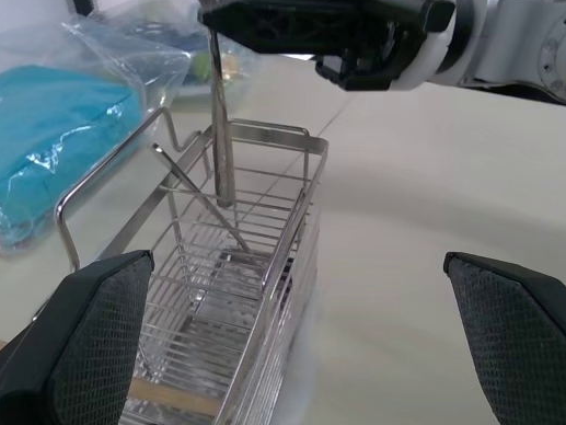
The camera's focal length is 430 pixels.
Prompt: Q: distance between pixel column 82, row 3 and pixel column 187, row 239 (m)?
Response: 0.795 m

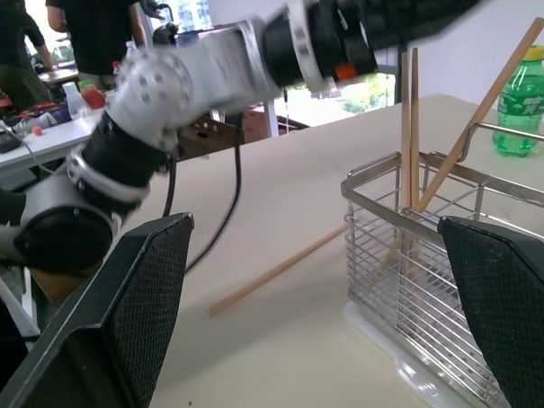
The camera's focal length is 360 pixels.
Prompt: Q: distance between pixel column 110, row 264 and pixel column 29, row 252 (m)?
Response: 0.239 m

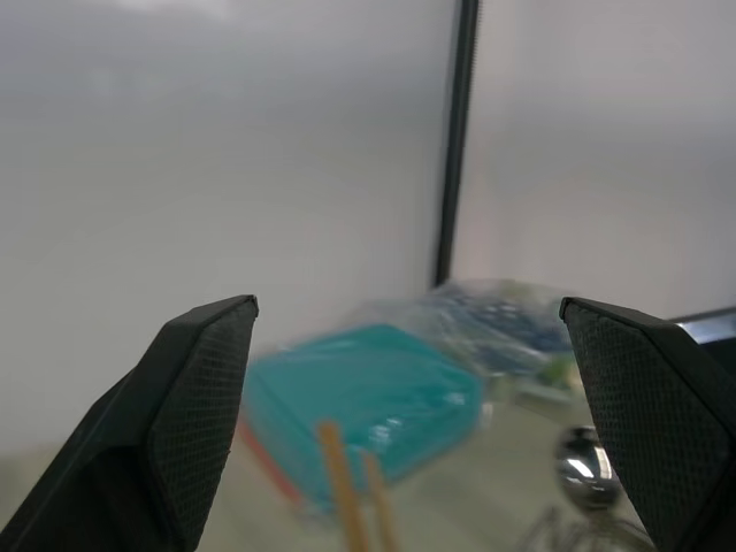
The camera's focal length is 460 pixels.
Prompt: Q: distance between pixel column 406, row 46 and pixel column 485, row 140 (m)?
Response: 0.222 m

